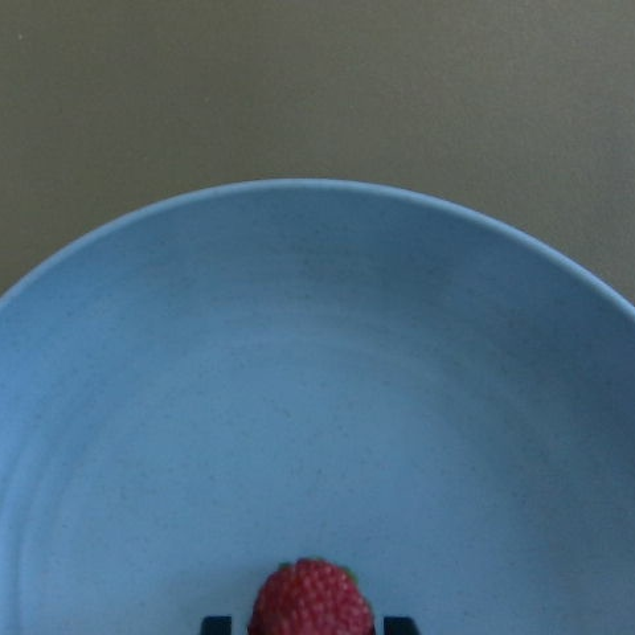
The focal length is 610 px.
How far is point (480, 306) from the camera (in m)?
0.15
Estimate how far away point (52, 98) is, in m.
0.20
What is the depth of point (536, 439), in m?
0.16
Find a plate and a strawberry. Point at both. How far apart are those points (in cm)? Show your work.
Plate: at (266, 398), depth ≈ 17.3 cm
Strawberry: at (312, 599), depth ≈ 13.9 cm
Gap in the image plane ≈ 4.2 cm
Depth gap = 17.3 - 13.9 = 3.4 cm
Total distance = √(gap in the image plane² + depth gap²) = √(4.2² + 3.4²) = 5.4 cm
